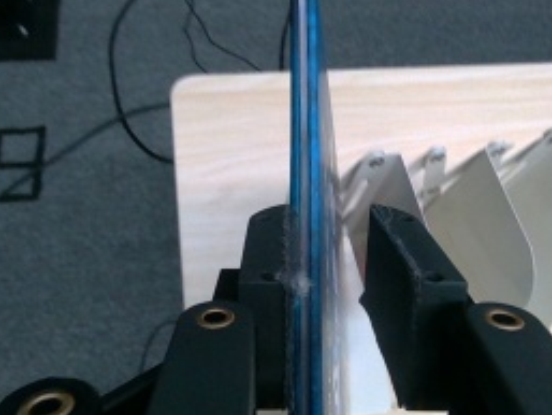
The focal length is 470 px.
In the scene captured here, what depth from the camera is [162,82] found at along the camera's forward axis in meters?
1.266

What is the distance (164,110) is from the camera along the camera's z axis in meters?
1.229

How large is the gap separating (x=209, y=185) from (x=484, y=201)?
0.239 meters

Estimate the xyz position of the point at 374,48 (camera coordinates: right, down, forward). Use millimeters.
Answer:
(304, -487, 1424)

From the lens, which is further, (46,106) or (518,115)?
(46,106)

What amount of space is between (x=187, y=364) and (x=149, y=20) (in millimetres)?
1459

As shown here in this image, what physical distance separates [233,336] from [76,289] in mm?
1053

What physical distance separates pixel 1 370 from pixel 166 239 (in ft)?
1.361

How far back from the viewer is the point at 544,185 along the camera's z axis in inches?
13.60

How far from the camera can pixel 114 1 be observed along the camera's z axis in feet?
4.533

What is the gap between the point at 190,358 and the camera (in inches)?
2.45

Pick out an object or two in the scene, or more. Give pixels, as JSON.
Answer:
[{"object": "book", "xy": [303, 117]}]

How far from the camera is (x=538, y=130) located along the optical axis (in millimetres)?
502

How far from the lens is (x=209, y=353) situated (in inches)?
2.48

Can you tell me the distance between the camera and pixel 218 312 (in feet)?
0.238

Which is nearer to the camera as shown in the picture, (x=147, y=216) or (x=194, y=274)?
(x=194, y=274)

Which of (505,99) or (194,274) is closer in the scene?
(194,274)

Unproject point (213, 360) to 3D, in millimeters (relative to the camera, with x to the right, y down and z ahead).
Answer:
(-8, 20, 62)
